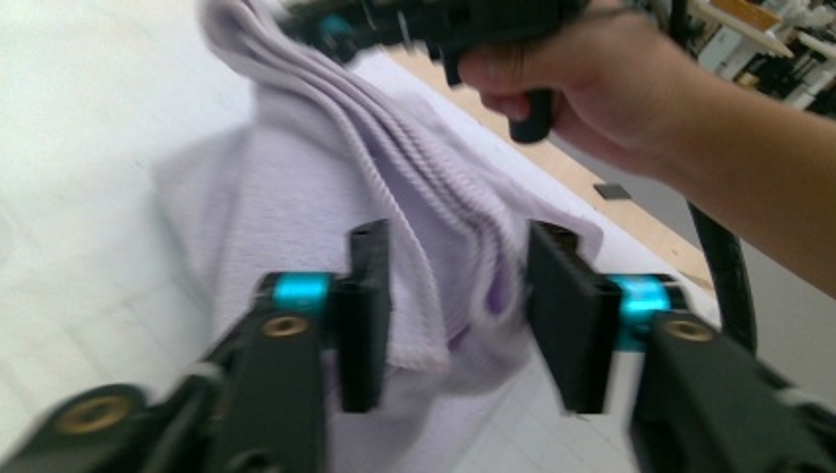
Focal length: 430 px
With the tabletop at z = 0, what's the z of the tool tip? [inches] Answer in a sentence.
To bring its tips level with the tabletop, the hand must descend 3.7 inches.

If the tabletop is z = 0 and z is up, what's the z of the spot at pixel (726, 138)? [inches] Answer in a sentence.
The spot at pixel (726, 138) is 4.9 inches above the tabletop.

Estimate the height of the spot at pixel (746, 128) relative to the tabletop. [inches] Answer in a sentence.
The spot at pixel (746, 128) is 5.2 inches above the tabletop.

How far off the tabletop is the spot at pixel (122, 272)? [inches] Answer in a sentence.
The spot at pixel (122, 272) is 0.0 inches above the tabletop.

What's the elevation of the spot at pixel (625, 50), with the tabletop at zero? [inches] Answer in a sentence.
Measured up from the tabletop, the spot at pixel (625, 50) is at 5.3 inches.

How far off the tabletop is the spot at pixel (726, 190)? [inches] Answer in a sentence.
The spot at pixel (726, 190) is 4.2 inches above the tabletop.

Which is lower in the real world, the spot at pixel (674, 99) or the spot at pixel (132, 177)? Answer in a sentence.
Of the spot at pixel (674, 99) and the spot at pixel (132, 177), the spot at pixel (132, 177) is lower.

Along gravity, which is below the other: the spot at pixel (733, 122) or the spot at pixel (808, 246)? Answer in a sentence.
Of the spot at pixel (733, 122) and the spot at pixel (808, 246), the spot at pixel (808, 246) is lower.

